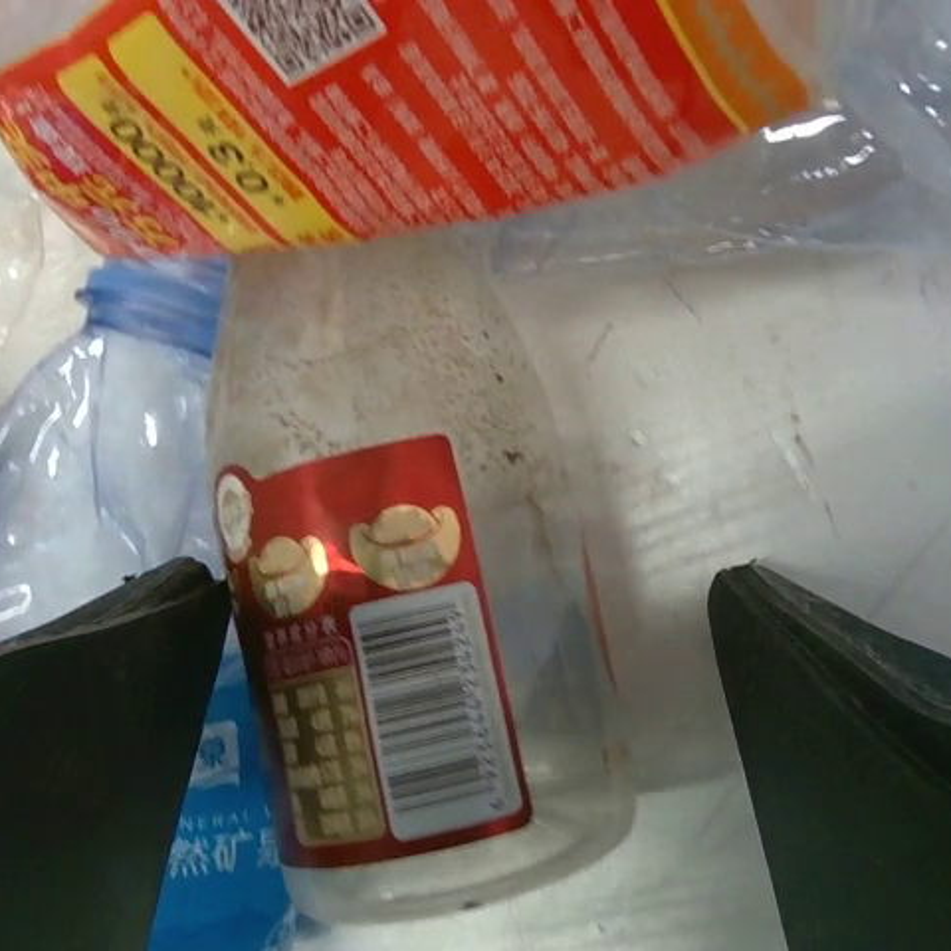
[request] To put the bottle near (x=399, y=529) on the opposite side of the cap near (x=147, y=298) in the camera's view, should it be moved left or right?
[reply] left
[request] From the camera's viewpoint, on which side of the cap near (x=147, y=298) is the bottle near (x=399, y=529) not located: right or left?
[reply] left
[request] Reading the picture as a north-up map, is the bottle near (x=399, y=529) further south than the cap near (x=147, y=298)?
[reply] yes
